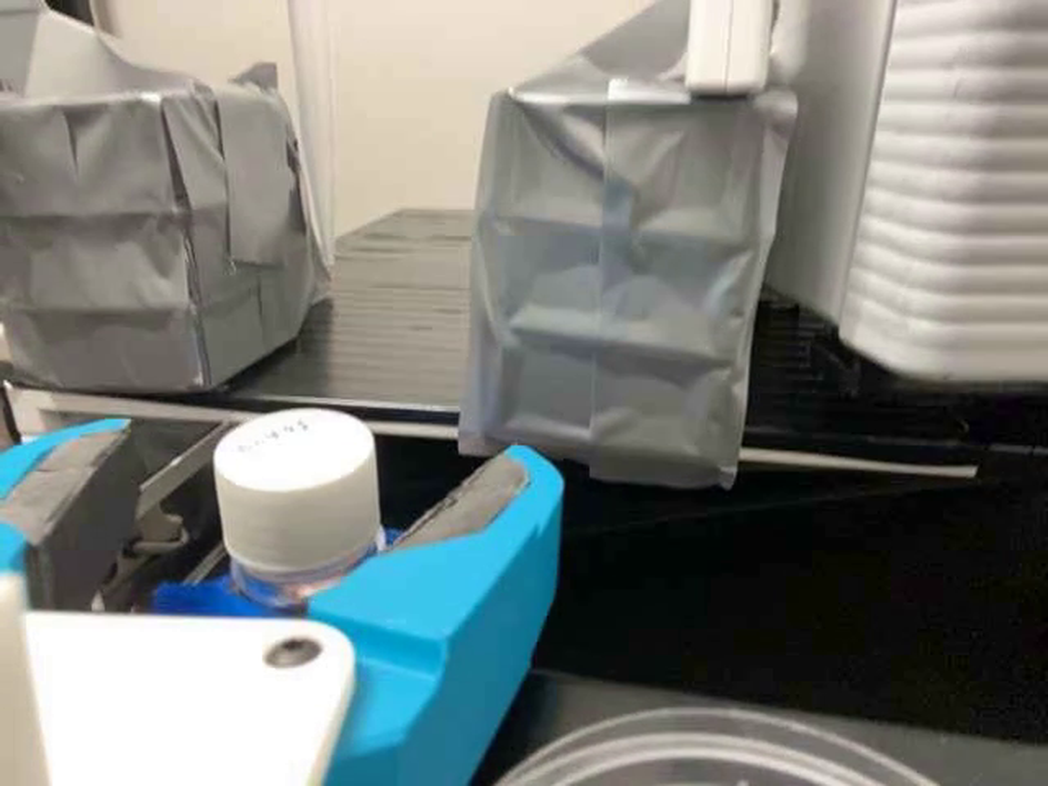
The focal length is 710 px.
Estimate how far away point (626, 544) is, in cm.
45.9
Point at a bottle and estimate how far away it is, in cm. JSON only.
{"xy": [297, 490], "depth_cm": 16.5}
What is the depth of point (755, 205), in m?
0.20
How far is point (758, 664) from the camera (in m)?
0.38
